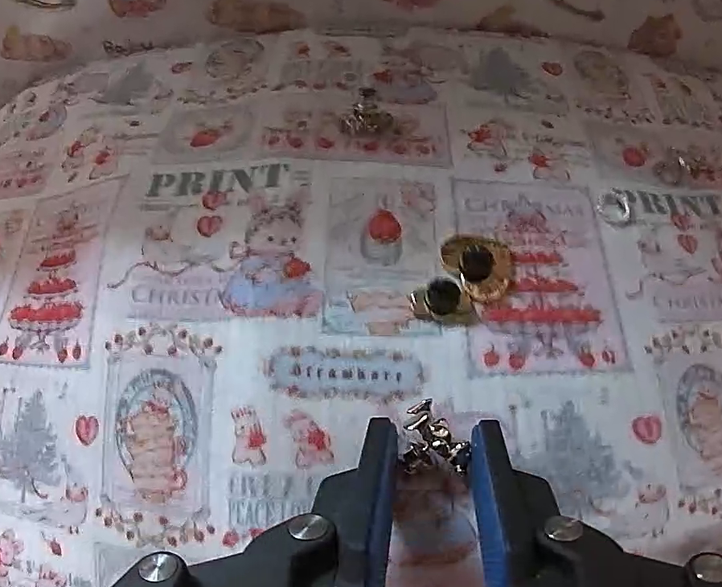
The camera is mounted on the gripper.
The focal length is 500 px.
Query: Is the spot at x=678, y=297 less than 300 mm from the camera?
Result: Yep.
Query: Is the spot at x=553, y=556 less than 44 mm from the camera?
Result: Nope.
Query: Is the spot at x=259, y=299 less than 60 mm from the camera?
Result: Nope.
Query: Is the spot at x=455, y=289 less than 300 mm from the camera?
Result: Yep.
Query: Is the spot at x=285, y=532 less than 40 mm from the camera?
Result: Nope.
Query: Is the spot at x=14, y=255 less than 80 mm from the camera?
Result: Nope.
